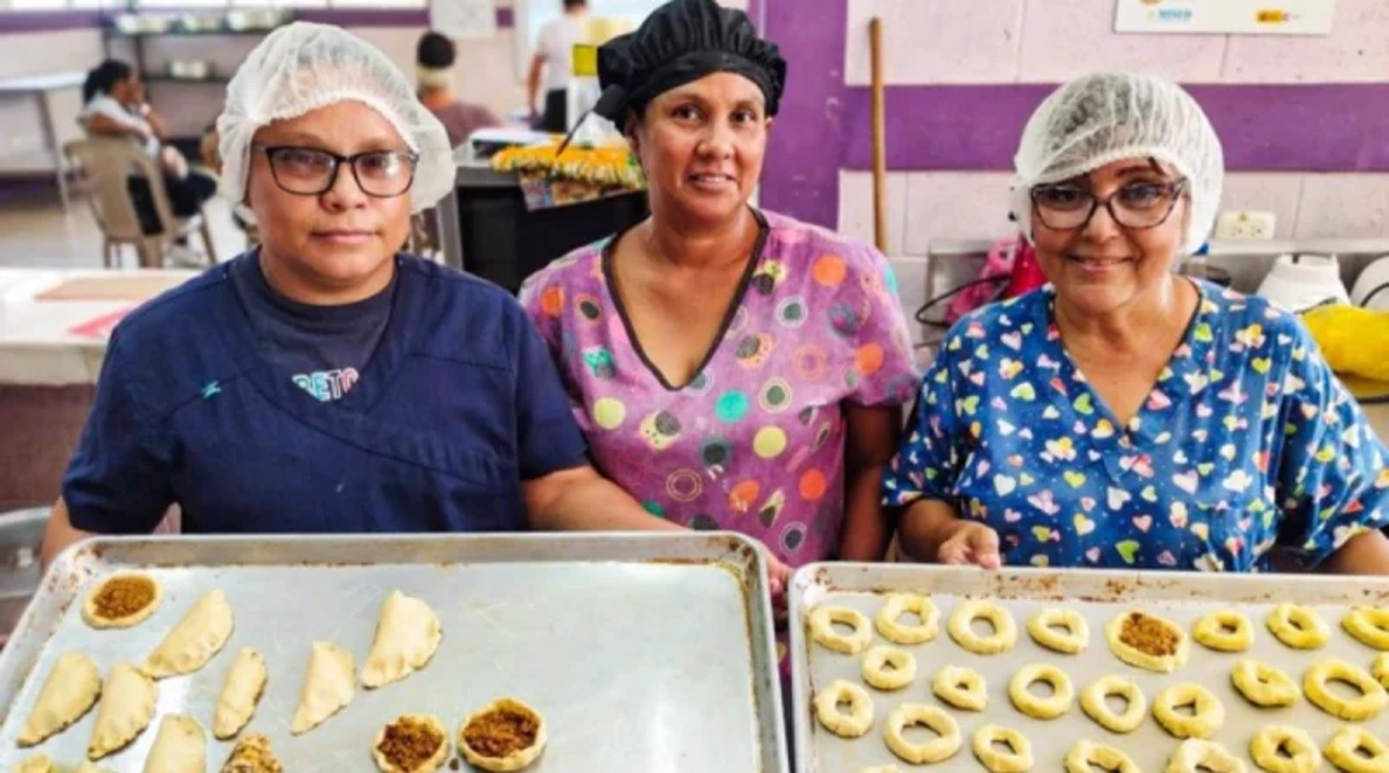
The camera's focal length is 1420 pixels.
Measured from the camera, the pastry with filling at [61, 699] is 1.15 m away.
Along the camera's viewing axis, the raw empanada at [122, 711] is 1.15 m out.
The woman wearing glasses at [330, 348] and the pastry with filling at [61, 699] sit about 0.37 m from each other.
